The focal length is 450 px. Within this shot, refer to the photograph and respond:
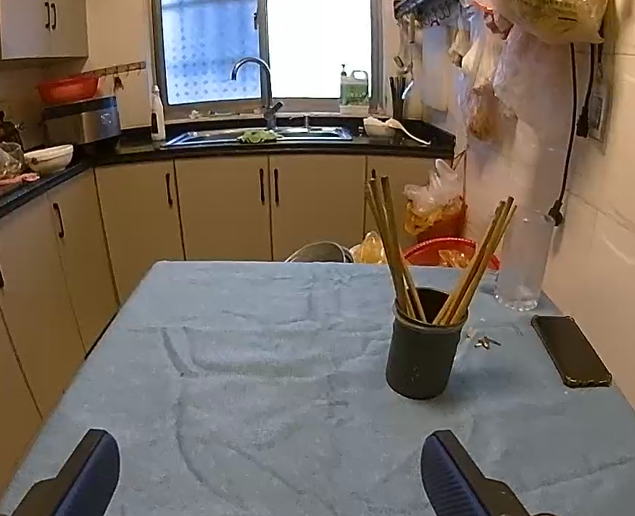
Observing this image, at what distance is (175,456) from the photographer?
14.79 inches

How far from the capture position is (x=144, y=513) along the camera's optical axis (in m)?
0.309

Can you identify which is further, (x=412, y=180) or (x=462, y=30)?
(x=412, y=180)

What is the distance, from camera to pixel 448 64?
1.578m

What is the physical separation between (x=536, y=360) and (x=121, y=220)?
1666 millimetres

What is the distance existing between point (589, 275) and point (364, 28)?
178.6 centimetres

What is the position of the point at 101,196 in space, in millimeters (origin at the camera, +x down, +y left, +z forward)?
(-278, 890, 1692)

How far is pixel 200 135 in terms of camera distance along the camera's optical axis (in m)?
1.882

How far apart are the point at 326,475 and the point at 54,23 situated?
2.131 meters

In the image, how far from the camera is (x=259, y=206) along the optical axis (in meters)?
1.728

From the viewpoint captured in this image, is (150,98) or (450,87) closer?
(450,87)

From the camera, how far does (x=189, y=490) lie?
0.339m

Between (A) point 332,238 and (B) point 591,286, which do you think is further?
(A) point 332,238

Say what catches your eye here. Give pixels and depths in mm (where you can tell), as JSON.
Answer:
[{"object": "sink", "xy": [207, 136]}, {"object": "blue towel", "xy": [267, 472], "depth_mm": 367}]

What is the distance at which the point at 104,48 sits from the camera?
193.6 centimetres

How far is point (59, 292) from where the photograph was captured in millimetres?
1393

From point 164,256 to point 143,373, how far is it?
4.603 ft

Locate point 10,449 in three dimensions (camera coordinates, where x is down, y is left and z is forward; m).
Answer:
(0.558, 0.923, 1.015)
